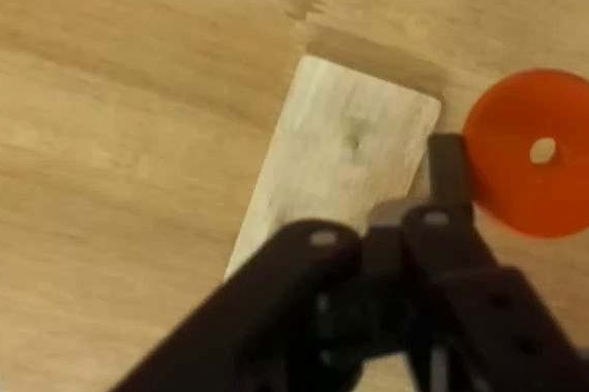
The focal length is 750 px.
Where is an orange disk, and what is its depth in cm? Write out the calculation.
Location: (548, 187)
Opposite edges: (533, 69), (563, 235)
Size in pixels = √((563 - 533)² + (235 - 69)²) = 169 px
Actual size ≈ 3.7 cm
Distance = focal length × actual size / size in pixels = 750 × 3.7 / 169 = 16.4 cm
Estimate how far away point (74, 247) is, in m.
0.292
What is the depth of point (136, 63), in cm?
27.3
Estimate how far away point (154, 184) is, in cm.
28.7
